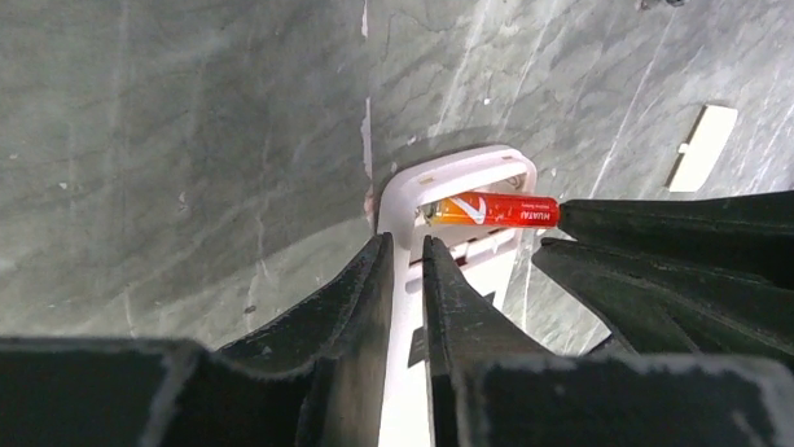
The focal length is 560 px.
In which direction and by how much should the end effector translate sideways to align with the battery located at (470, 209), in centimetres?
My estimate is 1.8 cm to the right.
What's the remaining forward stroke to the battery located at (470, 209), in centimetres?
Around 1.6 cm forward.
